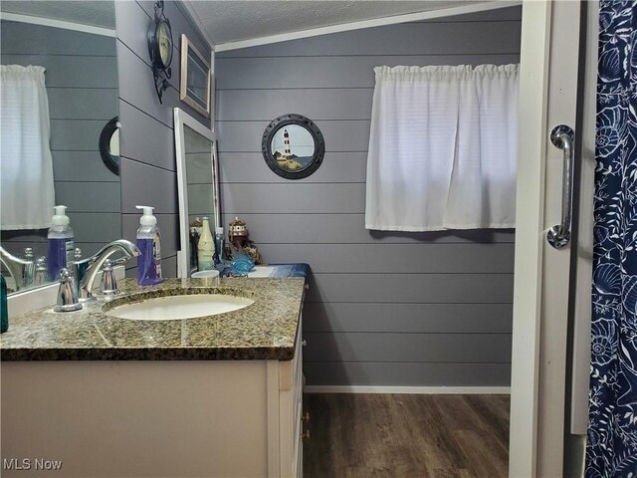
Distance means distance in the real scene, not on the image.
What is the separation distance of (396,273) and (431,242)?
300 mm

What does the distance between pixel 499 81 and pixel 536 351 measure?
2.02 m

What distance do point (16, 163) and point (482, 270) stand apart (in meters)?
2.40

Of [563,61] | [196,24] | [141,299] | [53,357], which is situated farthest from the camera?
[196,24]

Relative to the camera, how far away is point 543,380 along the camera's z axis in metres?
0.88

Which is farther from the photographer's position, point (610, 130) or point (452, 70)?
point (452, 70)

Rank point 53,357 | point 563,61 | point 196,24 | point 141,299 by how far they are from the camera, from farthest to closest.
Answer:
point 196,24
point 141,299
point 563,61
point 53,357

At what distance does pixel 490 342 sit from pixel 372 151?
1.45 m

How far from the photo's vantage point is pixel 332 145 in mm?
2428

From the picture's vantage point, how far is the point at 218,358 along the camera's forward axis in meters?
0.70

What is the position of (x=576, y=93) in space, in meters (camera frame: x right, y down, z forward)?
(0.57, -0.32, 0.84)

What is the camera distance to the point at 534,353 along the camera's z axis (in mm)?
867

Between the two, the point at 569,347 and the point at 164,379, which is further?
the point at 569,347

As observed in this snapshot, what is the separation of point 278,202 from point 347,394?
1.33 m

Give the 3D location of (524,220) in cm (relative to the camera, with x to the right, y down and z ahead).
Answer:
(49, -4, 90)

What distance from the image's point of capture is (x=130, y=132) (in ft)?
4.50

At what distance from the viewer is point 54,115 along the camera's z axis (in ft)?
3.32

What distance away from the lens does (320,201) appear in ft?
8.04

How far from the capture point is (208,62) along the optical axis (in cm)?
228

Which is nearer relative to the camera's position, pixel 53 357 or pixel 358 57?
pixel 53 357

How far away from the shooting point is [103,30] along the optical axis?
1.21 meters

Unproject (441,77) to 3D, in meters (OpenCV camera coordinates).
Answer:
(0.76, -1.00, 2.34)

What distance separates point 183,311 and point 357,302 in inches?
57.0
